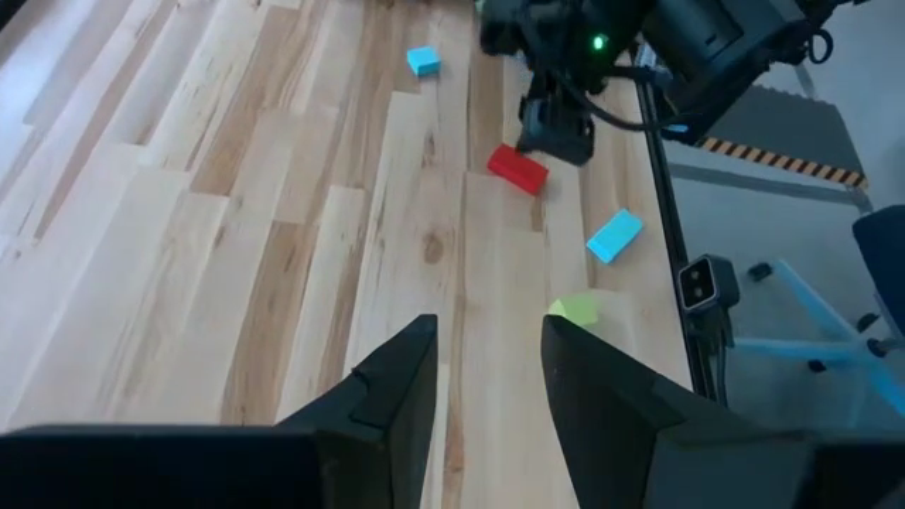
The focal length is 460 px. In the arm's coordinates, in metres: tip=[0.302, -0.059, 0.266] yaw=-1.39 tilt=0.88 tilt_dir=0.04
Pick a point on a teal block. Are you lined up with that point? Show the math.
Teal block: pixel (617, 233)
Spot straight below the gripper: (411, 463)
Offset right in the picture ~ 0.200 m
Offset up in the picture ~ 0.218 m
Picture right, in the arm's axes = (cos(yaw), sin(yaw)) = (cos(-1.39), sin(-1.39)) = (0.180, -0.984)
Picture up, in the arm's axes = (-sin(yaw), cos(yaw)) = (0.984, 0.180)
Move = offset right * picture right + offset up * picture up = 0.200 * (0.180, -0.984) + 0.218 * (0.984, 0.180) = (0.251, -0.158) m
Goal = tip + move = (0.302, -0.059) + (0.251, -0.158) = (0.553, -0.217) m
Distance to move = sqrt(0.251**2 + (-0.158)**2) = 0.297 m
Lined up (within 0.02 m)? 0.297 >= 0.02, so no
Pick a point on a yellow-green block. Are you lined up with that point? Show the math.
Yellow-green block: pixel (573, 306)
Spot straight below the gripper: (411, 463)
Offset right in the picture ~ 0.135 m
Offset up in the picture ~ 0.127 m
Picture right, in the arm's axes = (cos(yaw), sin(yaw)) = (cos(-1.39), sin(-1.39)) = (0.180, -0.984)
Picture up, in the arm's axes = (-sin(yaw), cos(yaw)) = (0.984, 0.180)
Move = offset right * picture right + offset up * picture up = 0.135 * (0.180, -0.984) + 0.127 * (0.984, 0.180) = (0.149, -0.110) m
Goal = tip + move = (0.302, -0.059) + (0.149, -0.110) = (0.451, -0.169) m
Distance to move = sqrt(0.149**2 + (-0.110)**2) = 0.185 m
Lined up (within 0.02 m)? 0.185 >= 0.02, so no
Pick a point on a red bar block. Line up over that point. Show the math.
Red bar block: pixel (511, 164)
Spot straight below the gripper: (411, 463)
Offset right in the picture ~ 0.093 m
Offset up in the picture ~ 0.295 m
Picture right, in the arm's axes = (cos(yaw), sin(yaw)) = (cos(-1.39), sin(-1.39)) = (0.180, -0.984)
Picture up, in the arm's axes = (-sin(yaw), cos(yaw)) = (0.984, 0.180)
Move = offset right * picture right + offset up * picture up = 0.093 * (0.180, -0.984) + 0.295 * (0.984, 0.180) = (0.307, -0.038) m
Goal = tip + move = (0.302, -0.059) + (0.307, -0.038) = (0.609, -0.097) m
Distance to move = sqrt(0.307**2 + (-0.038)**2) = 0.309 m
Lined up before the move (within 0.02 m)? 0.309 >= 0.02, so no
